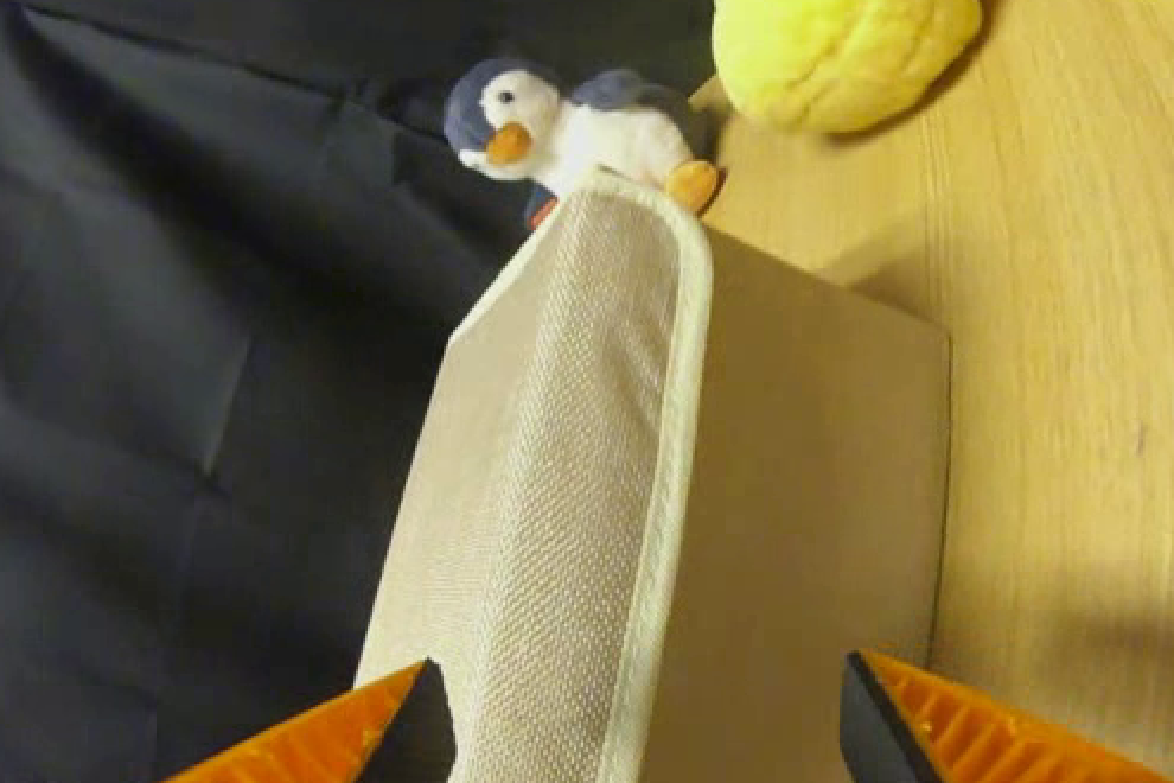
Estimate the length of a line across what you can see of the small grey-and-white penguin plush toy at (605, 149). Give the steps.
True span: about 20.7 cm
Edges: (448, 133), (707, 160)
Apparent span = sqrt((707 - 448)^2 + (160 - 133)^2) = 260 px
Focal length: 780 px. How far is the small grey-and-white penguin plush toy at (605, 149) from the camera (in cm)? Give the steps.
Distance from the camera = focal length * true span / apparent span = 780 * 20.7 / 260 = 62.1 cm
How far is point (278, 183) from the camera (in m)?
0.963
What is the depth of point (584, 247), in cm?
24.2
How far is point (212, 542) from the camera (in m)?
0.826
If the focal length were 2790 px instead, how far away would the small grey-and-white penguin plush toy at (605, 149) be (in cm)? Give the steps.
Distance from the camera = focal length * true span / apparent span = 2790 * 20.7 / 260 = 222.1 cm
